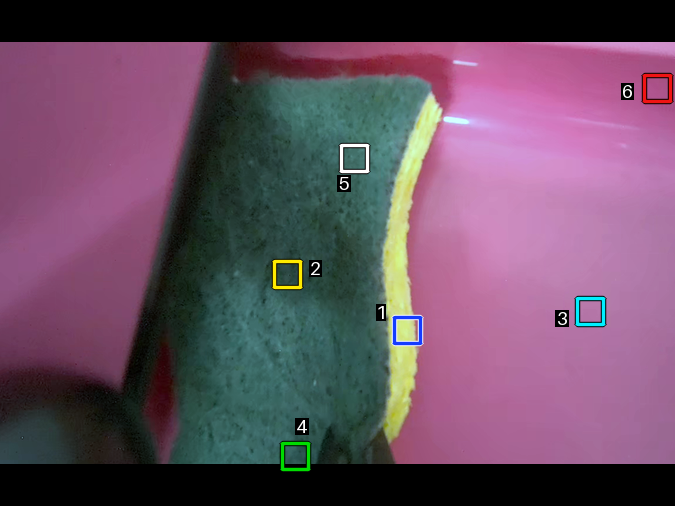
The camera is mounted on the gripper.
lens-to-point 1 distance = 100 millimeters
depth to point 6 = 80 millimeters
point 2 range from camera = 102 millimeters
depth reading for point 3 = 100 millimeters
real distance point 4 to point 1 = 38 millimeters
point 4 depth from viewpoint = 98 millimeters
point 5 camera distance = 97 millimeters
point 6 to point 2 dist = 93 millimeters
